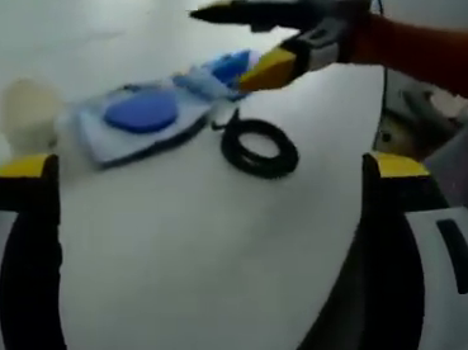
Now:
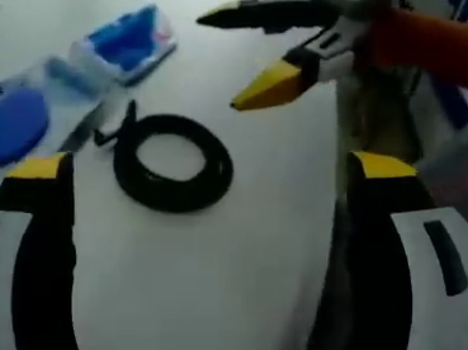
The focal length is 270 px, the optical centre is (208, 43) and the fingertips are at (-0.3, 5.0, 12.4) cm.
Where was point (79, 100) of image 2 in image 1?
[200, 102]
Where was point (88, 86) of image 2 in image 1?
[207, 94]
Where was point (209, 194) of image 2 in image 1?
[282, 168]
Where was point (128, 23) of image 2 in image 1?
[231, 59]
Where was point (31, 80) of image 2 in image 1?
[162, 86]
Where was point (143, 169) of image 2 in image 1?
[243, 147]
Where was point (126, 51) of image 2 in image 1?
[231, 77]
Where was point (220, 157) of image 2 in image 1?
[289, 150]
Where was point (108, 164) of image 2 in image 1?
[218, 143]
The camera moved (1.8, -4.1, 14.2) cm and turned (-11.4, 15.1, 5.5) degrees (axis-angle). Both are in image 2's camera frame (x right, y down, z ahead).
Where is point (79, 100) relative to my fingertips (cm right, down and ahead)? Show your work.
In image 1: (200, 102)
Lens distortion: too large to triangulate
Depth by eye ≈ 24.1 cm
Right of the camera ≈ -12.8 cm
Down from the camera ≈ 5.6 cm
From the fingertips = (right, down, depth) - fingertips = (-12.8, 5.6, 24.1) - (-0.3, 5.0, 12.4) = (-12.5, 0.6, 11.7) cm
Would the fingertips close on that exact spot? no
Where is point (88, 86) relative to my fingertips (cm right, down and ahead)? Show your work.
In image 1: (207, 94)
Lens distortion: too large to triangulate
Depth by eye ≈ 24.9 cm
Right of the camera ≈ -12.1 cm
Down from the camera ≈ 4.3 cm
From the fingertips = (right, down, depth) - fingertips = (-12.1, 4.3, 24.9) - (-0.3, 5.0, 12.4) = (-11.8, -0.7, 12.5) cm
Would the fingertips close on that exact spot? no
